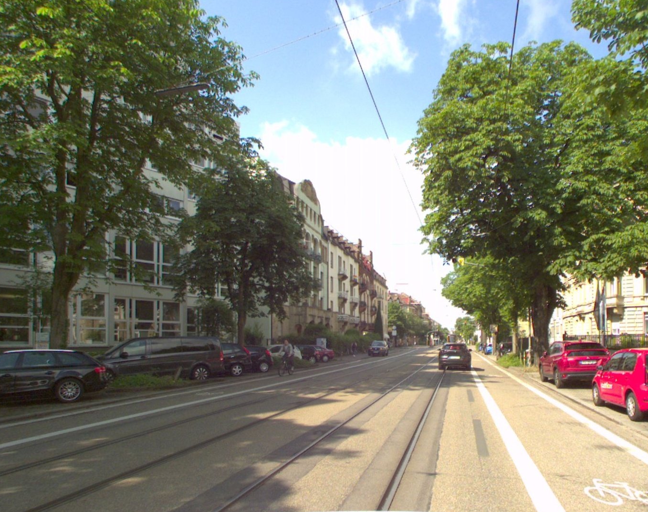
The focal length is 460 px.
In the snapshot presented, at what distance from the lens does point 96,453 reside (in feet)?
20.1

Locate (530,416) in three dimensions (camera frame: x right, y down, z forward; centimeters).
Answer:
(429, 324, 892)

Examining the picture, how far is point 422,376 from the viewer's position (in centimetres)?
1960

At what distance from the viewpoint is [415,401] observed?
36.7 ft

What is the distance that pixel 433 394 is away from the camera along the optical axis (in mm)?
13174

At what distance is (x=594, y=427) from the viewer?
301 inches

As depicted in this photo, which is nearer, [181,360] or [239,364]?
[181,360]

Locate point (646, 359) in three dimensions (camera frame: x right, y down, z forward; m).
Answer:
(6.46, 1.99, 8.64)

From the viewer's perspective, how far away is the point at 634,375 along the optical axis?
8.78m

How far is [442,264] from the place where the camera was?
30964 mm

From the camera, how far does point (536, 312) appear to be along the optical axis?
2292cm

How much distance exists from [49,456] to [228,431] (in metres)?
2.58

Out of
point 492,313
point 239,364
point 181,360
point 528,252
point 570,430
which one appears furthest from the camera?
point 492,313

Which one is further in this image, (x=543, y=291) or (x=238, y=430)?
(x=543, y=291)

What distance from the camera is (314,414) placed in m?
9.15

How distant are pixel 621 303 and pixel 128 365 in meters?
42.0

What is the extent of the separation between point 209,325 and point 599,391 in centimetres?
2789

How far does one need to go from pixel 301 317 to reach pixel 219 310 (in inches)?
671

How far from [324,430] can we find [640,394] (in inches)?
248

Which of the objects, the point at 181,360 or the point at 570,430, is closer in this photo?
the point at 570,430

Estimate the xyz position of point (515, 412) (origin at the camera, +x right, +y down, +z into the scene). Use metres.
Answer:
(4.12, 3.28, 9.29)

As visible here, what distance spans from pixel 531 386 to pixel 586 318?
4101cm

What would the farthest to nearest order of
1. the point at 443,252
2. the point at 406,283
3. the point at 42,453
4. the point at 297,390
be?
the point at 406,283, the point at 443,252, the point at 297,390, the point at 42,453
